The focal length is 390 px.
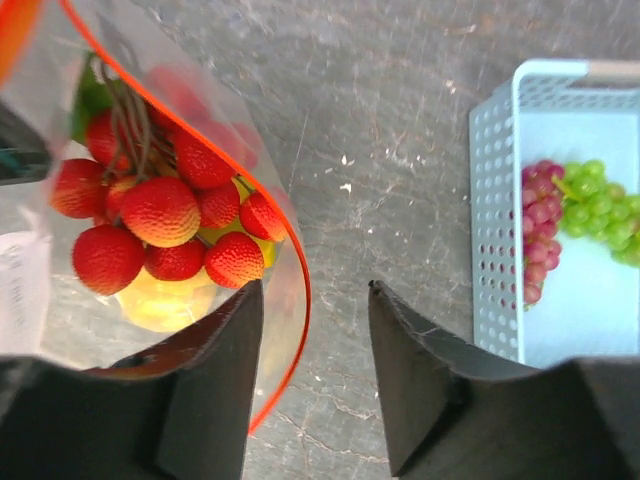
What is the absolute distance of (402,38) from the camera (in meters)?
0.364

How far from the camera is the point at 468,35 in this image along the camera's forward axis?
14.75 inches

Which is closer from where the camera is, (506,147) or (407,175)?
(506,147)

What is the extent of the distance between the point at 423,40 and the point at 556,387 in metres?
0.395

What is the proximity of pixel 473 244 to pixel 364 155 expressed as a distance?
13.4 cm

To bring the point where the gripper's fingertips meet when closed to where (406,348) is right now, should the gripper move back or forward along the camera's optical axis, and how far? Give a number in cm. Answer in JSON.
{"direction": "back", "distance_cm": 6.2}

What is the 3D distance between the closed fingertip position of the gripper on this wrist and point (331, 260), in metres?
0.210

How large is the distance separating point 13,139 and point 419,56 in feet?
1.131

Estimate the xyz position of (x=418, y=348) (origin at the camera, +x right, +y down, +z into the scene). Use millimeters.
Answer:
(21, 23, 83)

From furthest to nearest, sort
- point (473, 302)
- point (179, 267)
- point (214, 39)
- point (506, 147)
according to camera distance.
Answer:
point (473, 302), point (214, 39), point (506, 147), point (179, 267)

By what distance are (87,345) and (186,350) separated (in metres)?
0.305

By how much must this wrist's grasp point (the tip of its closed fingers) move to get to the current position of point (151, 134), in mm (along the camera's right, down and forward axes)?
(-87, -73, 55)

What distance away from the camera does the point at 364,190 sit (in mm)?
363

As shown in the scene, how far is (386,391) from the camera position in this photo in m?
0.113

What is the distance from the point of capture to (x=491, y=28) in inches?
14.89

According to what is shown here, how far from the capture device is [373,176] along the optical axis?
0.364 meters

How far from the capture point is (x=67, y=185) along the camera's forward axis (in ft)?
0.712

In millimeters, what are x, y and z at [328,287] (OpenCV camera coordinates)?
(8, 42, 360)

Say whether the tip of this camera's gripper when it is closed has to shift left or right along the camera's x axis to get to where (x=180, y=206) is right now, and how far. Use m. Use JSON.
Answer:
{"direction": "left", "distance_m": 0.070}

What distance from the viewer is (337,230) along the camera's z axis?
0.360 m

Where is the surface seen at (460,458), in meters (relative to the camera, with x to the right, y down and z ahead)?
(0.023, 0.035, 0.062)

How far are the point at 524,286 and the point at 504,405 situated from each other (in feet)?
1.140

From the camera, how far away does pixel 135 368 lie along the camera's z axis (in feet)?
0.224

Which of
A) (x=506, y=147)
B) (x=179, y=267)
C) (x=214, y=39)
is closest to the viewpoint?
(x=179, y=267)

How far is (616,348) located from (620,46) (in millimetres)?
315

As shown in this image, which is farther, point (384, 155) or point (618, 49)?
point (618, 49)
